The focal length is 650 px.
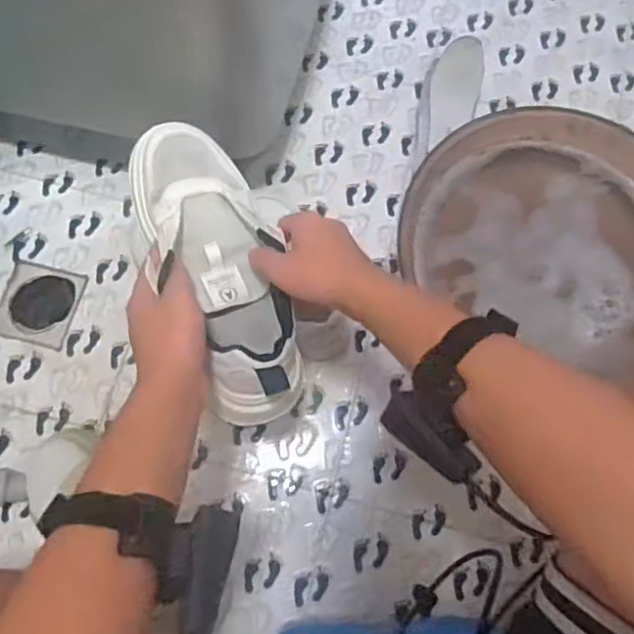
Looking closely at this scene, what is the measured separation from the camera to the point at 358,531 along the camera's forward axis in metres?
0.831

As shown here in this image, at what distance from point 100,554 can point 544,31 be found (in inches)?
38.58

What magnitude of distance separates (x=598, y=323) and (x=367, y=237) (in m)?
0.336

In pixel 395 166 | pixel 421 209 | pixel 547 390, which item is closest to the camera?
pixel 547 390

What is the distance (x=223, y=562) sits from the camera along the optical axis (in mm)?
808

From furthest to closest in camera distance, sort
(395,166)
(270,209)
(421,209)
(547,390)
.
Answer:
1. (395,166)
2. (270,209)
3. (421,209)
4. (547,390)

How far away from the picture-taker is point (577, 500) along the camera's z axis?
0.351 meters

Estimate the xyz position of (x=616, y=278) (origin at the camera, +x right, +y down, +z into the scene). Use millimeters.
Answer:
(322, -45, 689)

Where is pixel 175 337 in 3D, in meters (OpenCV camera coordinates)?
(-0.101, 0.011, 0.475)

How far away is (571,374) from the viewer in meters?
0.371

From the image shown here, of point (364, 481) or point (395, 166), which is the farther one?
point (395, 166)

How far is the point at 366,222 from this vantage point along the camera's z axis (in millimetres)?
905

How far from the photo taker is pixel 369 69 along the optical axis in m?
0.966

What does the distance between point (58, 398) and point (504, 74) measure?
79.6cm

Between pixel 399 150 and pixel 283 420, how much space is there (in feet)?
1.376

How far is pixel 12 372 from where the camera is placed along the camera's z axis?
0.857 meters

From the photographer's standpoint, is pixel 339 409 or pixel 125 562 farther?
pixel 339 409

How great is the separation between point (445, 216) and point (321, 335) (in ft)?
0.857

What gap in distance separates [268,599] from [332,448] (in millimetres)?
181

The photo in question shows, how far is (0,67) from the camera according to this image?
0.824m

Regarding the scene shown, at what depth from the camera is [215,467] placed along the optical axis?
0.826 m

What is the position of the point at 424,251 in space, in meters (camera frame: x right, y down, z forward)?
(0.116, -0.074, 0.687)

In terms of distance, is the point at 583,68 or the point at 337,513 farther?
the point at 583,68
